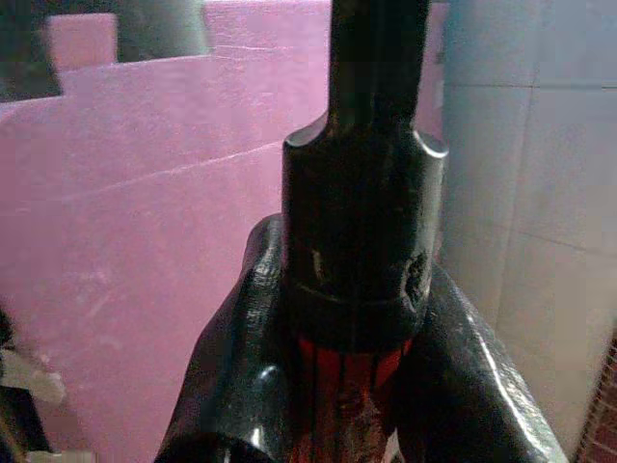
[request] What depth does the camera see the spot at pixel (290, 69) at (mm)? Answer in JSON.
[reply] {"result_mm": 373}
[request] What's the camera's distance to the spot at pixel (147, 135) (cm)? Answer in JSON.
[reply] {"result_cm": 30.4}
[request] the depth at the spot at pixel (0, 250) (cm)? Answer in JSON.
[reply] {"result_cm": 26.5}
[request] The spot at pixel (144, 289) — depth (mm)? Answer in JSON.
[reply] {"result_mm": 334}
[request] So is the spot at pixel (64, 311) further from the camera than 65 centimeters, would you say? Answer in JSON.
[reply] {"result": false}
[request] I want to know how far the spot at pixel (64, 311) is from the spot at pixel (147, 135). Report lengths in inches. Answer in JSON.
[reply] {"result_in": 5.9}
